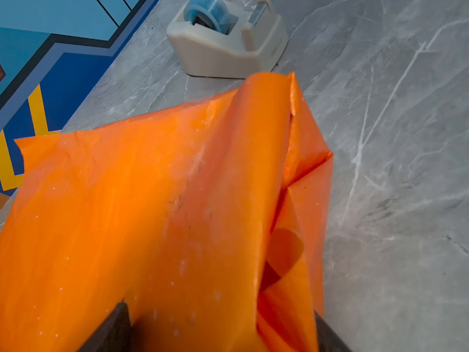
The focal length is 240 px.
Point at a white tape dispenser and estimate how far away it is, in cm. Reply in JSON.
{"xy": [228, 42], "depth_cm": 22.4}
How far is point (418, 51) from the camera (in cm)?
17.0
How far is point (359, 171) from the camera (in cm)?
15.4
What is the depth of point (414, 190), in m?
0.137
